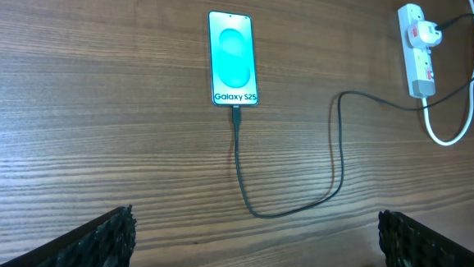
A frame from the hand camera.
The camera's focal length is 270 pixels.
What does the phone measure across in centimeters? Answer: approximately 6.7cm
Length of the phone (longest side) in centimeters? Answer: approximately 14.3cm
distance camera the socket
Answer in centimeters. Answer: approximately 55.5cm
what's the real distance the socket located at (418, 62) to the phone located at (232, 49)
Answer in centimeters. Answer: approximately 40.5cm
